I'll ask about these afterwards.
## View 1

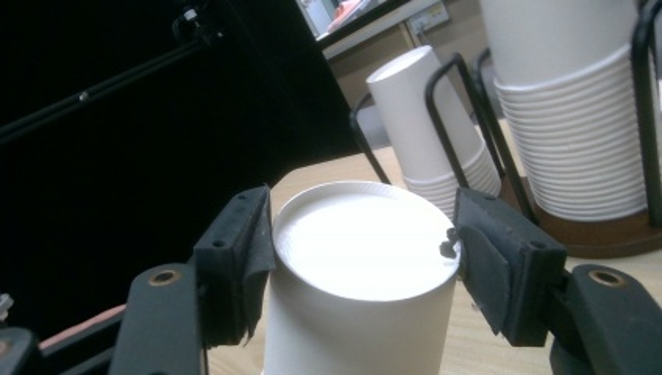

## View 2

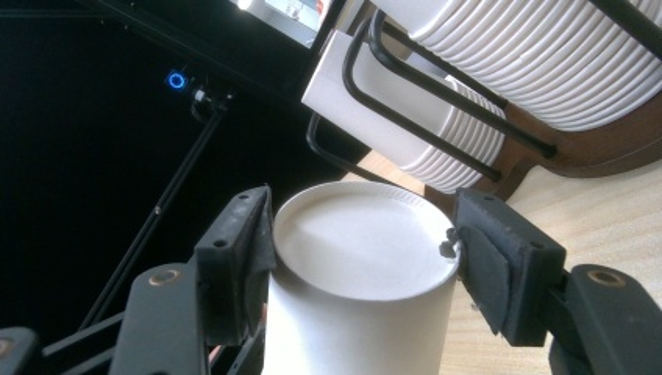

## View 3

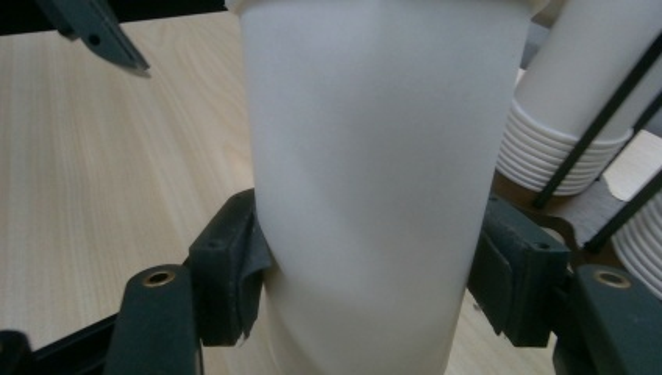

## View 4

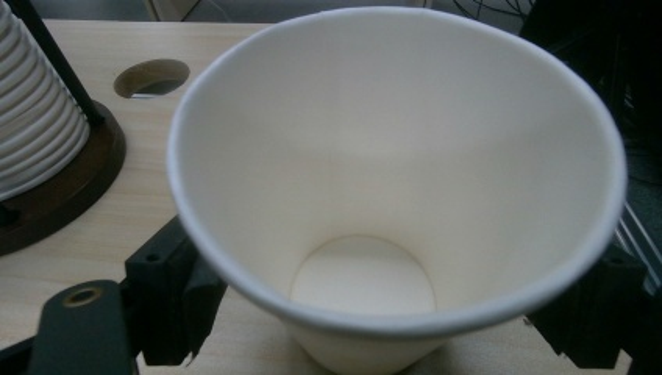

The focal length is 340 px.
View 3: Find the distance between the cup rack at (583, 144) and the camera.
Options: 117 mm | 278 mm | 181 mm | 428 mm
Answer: 181 mm
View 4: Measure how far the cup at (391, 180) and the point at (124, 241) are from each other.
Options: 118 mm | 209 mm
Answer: 118 mm
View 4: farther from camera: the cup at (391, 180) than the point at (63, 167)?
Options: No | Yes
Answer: No
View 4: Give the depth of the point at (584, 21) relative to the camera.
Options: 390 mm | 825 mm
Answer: 825 mm
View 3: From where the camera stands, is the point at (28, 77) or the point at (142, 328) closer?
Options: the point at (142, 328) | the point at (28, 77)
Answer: the point at (142, 328)
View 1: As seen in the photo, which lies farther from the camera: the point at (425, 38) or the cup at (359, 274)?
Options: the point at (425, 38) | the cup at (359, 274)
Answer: the point at (425, 38)
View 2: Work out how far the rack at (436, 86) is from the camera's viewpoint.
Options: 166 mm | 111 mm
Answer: 166 mm
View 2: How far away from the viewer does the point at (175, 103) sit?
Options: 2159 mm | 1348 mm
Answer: 1348 mm
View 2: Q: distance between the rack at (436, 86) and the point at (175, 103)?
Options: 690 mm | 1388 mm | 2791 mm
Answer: 1388 mm
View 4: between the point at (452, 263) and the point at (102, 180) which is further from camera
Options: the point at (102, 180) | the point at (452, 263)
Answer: the point at (102, 180)
